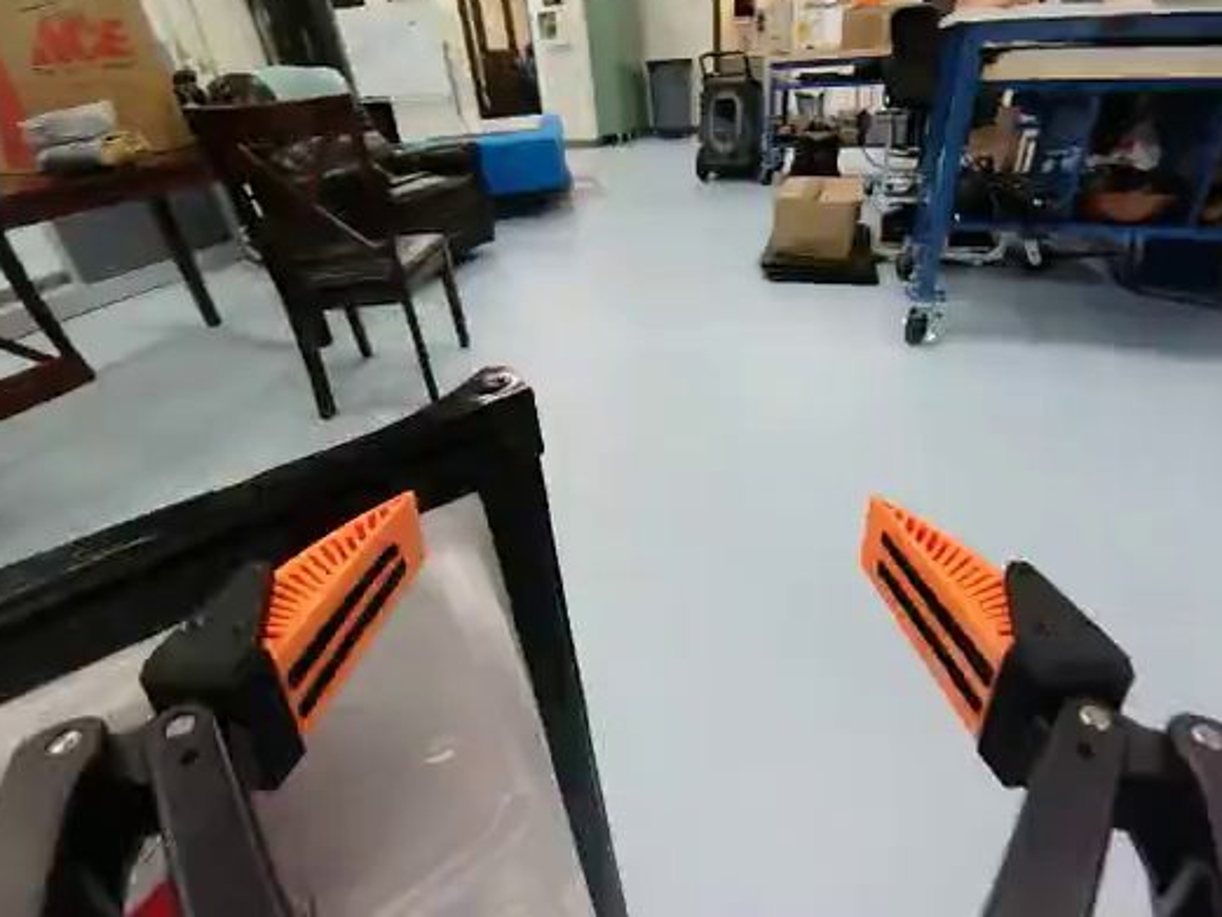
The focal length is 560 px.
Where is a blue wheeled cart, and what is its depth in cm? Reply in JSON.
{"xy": [1066, 52], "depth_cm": 160.5}
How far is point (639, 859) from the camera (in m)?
0.751
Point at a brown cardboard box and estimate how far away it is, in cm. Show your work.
Pixel: (817, 212)
Endpoints: (774, 213), (858, 220)
Apparent size = sqrt((858 - 774)^2 + (220 - 213)^2) = 84 px
Real size ≈ 38.5 cm
Distance = focal length * real size / apparent size = 560 * 38.5 / 84 = 256.7 cm
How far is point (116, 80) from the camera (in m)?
1.753
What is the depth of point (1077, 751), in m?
0.096
